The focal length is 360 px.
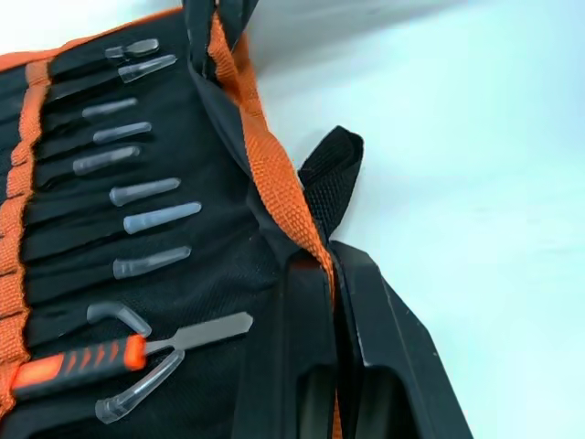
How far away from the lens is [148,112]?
6.40 inches

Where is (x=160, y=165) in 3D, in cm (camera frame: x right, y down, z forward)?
(-5.3, -2.1, 14.5)

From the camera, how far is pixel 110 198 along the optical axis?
0.14m

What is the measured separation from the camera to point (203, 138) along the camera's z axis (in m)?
0.15

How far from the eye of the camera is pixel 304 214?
0.293ft

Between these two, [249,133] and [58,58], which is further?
[58,58]

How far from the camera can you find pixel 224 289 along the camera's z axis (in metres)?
0.11

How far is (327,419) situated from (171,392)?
62 mm

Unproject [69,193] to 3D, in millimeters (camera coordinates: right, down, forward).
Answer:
(-91, -10, 144)

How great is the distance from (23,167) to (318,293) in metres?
0.15

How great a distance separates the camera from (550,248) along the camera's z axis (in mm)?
109

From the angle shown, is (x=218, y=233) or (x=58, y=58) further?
(x=58, y=58)

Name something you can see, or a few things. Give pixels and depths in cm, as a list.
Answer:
- tweezers (137,187): 14.0 cm

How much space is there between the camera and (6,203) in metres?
0.14

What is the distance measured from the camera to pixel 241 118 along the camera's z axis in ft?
0.43

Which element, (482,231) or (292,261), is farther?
(482,231)

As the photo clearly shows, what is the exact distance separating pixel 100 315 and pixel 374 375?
9.6 centimetres

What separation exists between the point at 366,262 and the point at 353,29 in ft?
0.43
